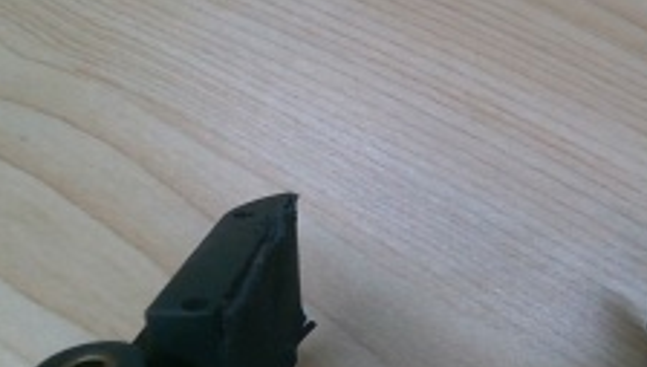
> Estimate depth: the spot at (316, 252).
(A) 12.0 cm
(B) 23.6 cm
(A) 12.0 cm
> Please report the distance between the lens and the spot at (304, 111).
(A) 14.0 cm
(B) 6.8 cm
(A) 14.0 cm
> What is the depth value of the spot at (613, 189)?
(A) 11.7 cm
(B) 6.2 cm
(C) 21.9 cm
(A) 11.7 cm
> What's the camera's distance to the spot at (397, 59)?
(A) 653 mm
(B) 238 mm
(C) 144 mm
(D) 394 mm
(C) 144 mm
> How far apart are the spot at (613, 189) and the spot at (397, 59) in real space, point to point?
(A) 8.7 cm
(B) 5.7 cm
(B) 5.7 cm
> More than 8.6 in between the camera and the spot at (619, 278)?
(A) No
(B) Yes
(A) No
